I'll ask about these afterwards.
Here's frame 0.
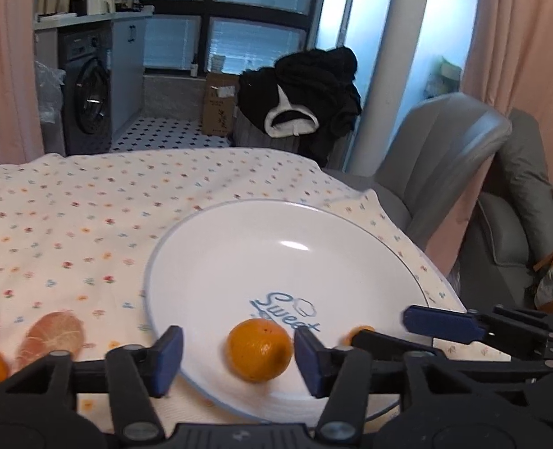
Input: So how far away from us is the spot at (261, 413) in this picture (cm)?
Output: 15.4 cm
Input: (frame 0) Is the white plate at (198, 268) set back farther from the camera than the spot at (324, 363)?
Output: yes
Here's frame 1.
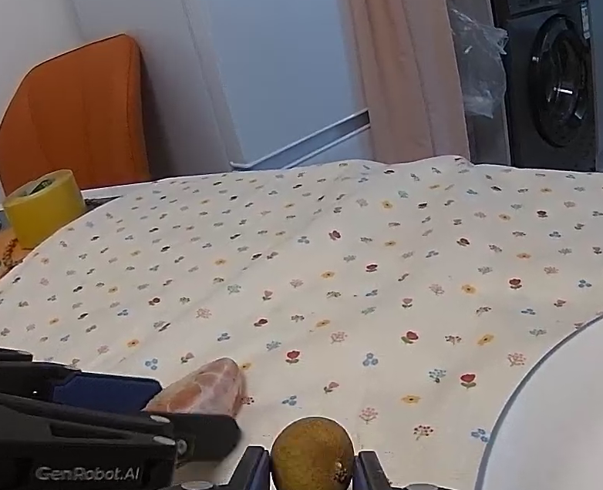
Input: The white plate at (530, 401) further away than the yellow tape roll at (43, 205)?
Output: no
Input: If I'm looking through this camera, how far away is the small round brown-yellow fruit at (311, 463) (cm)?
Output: 13.6 cm
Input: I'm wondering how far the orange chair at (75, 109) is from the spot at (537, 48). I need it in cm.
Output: 125.2 cm
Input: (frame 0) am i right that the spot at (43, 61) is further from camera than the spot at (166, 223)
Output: yes
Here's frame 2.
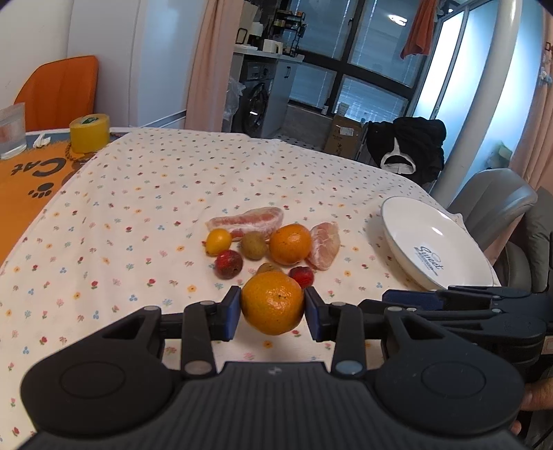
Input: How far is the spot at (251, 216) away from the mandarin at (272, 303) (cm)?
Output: 16.2 cm
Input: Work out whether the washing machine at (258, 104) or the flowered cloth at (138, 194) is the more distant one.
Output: the washing machine
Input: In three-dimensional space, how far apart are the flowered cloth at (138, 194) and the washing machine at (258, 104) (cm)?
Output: 177.7 cm
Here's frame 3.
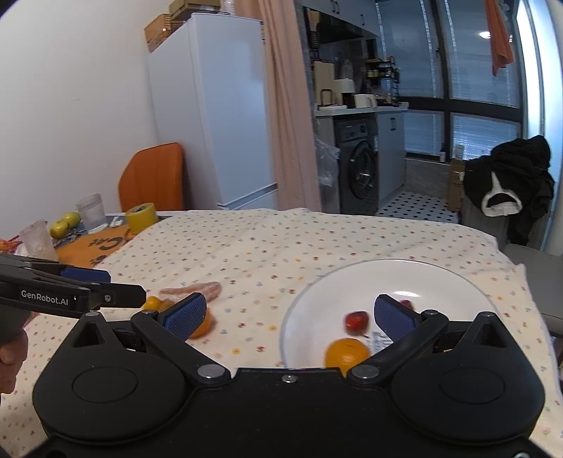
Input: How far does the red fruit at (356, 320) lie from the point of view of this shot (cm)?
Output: 23.1 cm
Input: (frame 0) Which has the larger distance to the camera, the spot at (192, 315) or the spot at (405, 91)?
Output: the spot at (405, 91)
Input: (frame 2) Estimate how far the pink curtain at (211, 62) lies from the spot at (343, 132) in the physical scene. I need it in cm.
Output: 168.0 cm
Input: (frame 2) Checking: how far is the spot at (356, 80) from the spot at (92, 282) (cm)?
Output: 292.5 cm
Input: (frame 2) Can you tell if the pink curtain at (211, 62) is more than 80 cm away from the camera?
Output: yes
